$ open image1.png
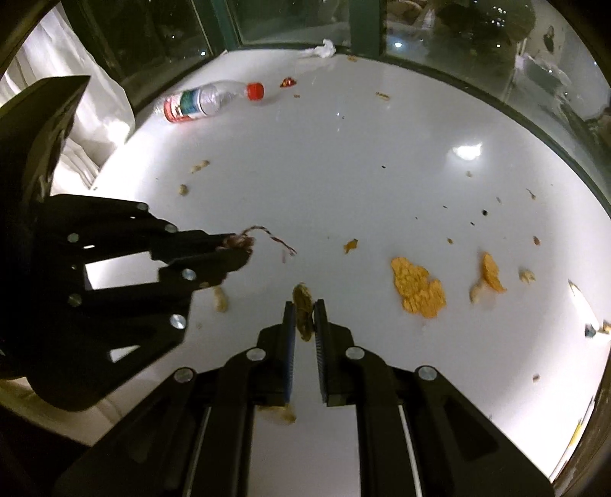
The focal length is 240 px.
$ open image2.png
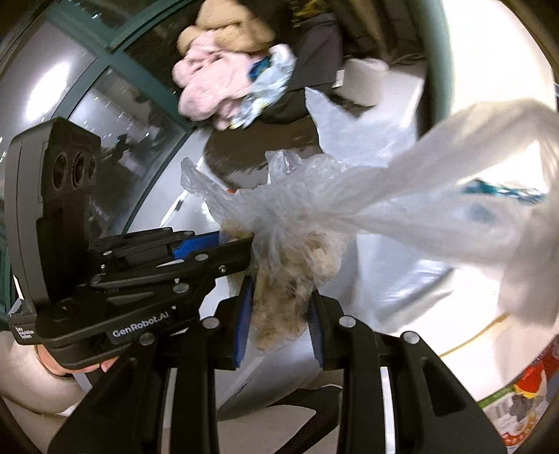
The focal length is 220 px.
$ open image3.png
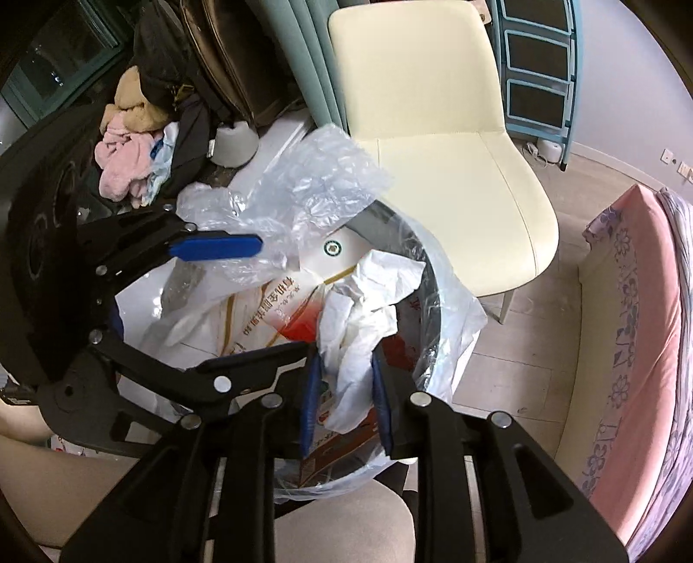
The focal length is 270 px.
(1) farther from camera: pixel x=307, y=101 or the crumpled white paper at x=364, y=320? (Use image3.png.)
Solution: pixel x=307, y=101
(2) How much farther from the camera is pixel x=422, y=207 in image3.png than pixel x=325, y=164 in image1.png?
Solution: 0.144 m
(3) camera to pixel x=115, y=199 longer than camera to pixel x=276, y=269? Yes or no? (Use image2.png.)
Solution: yes
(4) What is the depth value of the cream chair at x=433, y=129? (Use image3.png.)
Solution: 0.476 m
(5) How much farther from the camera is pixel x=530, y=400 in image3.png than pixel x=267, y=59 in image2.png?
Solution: 0.187 m
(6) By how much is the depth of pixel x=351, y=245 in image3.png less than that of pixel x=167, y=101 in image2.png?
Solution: 0.411 m
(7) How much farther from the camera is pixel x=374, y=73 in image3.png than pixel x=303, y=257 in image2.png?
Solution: 0.271 m
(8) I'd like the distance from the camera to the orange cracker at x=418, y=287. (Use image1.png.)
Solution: 0.190 m
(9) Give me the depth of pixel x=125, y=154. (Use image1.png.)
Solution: 0.350 m
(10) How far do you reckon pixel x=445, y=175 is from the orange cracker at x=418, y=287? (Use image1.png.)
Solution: 0.154 m
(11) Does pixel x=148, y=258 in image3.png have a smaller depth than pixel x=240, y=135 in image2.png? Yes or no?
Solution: yes
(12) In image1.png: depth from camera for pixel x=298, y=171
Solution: 0.260 m
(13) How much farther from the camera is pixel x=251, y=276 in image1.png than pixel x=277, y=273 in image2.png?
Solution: 0.102 m
